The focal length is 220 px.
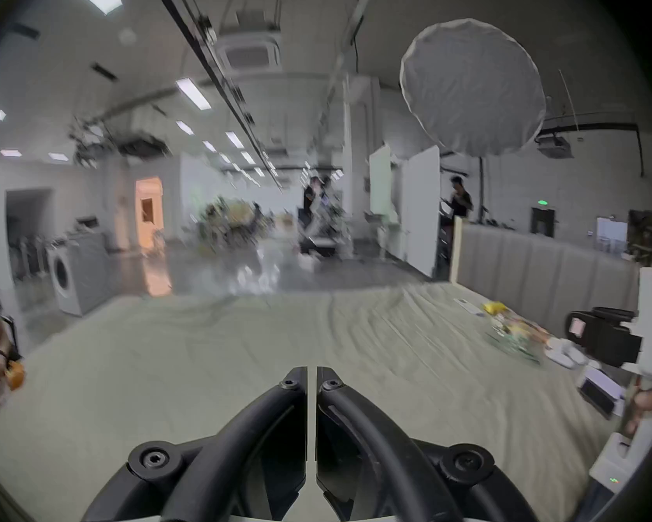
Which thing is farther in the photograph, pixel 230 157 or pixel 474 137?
pixel 230 157

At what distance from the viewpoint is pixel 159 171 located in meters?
5.40

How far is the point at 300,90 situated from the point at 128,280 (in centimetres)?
666.0

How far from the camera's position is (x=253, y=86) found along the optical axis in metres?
5.10

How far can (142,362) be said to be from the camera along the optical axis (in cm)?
43.0

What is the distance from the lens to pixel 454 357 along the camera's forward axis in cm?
52.7

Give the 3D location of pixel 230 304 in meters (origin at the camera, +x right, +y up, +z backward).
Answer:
(-0.409, -0.184, -0.877)

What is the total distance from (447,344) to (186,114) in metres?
8.22

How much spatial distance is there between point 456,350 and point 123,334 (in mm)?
1113

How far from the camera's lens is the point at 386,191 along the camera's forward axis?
3.90 metres

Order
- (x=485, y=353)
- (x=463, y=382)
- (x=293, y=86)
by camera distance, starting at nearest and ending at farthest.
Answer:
(x=463, y=382)
(x=485, y=353)
(x=293, y=86)

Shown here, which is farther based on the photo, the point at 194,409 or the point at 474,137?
the point at 474,137

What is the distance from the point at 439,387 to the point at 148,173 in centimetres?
831.5

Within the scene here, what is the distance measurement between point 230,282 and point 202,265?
1390 millimetres

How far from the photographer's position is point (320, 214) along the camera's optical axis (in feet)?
13.41

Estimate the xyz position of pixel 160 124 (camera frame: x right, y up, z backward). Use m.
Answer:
(-5.167, 4.463, -4.867)

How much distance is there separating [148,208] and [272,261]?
5268 millimetres

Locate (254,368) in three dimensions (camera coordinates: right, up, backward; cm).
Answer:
(-17.6, -26.9, -49.2)

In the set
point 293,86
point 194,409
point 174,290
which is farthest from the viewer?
point 293,86

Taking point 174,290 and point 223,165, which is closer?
point 174,290

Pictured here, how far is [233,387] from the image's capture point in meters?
0.42

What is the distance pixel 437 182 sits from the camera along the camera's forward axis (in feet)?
8.16

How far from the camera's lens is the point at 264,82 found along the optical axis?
4989 mm
